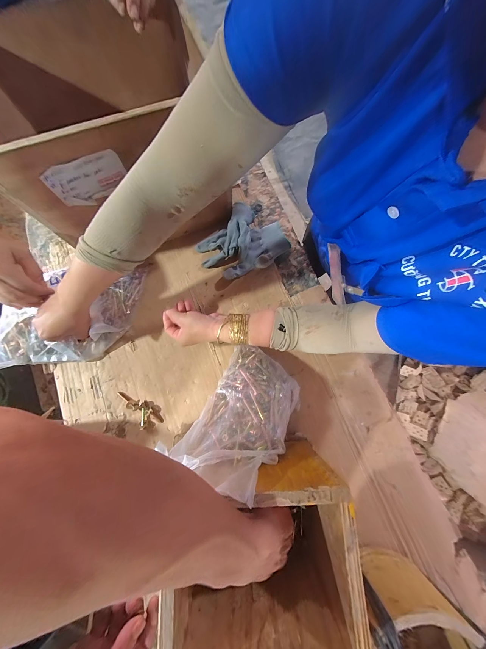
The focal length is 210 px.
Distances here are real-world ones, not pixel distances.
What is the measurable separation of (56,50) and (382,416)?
34.17 inches

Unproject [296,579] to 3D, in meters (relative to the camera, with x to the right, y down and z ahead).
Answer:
(0.076, 0.362, 0.305)

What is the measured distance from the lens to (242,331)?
13.60 inches

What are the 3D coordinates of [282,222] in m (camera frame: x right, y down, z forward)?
(0.094, -0.245, 0.515)

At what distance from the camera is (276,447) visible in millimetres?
304

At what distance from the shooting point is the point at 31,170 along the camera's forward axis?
27.5cm

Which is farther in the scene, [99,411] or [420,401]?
[420,401]

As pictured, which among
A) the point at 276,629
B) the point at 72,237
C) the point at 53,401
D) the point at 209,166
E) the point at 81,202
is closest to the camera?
the point at 209,166

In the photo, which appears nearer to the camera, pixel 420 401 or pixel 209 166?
pixel 209 166

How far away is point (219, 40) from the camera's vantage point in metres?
0.159

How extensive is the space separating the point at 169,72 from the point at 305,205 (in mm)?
1249

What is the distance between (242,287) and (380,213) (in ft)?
0.974

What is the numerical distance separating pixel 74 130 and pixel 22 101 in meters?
0.263

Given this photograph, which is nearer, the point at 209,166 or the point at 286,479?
the point at 209,166

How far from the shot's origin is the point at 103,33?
0.346 metres

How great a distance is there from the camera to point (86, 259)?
0.283 metres

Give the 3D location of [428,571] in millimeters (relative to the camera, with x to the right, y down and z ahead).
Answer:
(323, 429, 373)

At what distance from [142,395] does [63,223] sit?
33.0cm

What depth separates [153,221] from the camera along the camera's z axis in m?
0.261

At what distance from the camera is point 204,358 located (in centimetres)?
43.9

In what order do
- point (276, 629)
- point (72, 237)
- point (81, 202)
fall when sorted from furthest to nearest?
point (72, 237), point (81, 202), point (276, 629)

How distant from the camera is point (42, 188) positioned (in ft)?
0.976

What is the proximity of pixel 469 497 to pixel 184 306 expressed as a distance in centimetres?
156.7
